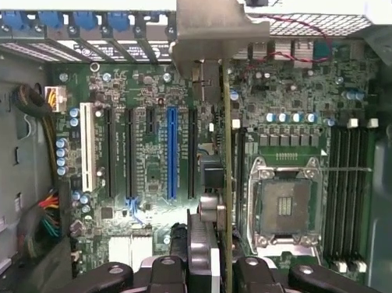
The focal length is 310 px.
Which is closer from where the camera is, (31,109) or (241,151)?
(31,109)

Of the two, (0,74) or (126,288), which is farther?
(0,74)

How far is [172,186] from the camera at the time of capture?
30.7 centimetres

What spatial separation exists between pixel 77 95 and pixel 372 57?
0.962 feet

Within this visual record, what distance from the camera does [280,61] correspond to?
0.300 m

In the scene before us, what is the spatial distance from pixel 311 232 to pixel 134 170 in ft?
0.635

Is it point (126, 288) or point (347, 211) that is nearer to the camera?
point (126, 288)

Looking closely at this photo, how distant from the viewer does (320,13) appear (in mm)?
151

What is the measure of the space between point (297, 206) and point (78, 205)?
0.222 m

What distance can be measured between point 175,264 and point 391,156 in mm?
274

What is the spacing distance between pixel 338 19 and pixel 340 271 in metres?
0.252

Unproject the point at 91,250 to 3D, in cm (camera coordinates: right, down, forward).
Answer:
(-10.8, 10.8, 31.4)

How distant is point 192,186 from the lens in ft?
1.010

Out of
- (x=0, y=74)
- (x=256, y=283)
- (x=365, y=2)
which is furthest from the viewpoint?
(x=0, y=74)

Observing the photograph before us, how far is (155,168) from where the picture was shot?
0.307 meters

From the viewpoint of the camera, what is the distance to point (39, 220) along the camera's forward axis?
0.837 ft

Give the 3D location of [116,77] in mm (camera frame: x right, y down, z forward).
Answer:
(-77, -67, 295)

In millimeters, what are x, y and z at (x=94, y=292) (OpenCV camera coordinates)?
(-29, 42, 87)

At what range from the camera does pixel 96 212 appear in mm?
309

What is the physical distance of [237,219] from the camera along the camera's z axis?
0.318m

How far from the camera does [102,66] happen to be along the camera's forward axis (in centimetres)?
29.3

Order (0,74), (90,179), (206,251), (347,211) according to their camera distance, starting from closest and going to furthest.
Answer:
(206,251), (0,74), (90,179), (347,211)

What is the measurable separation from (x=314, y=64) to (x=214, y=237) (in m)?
0.242
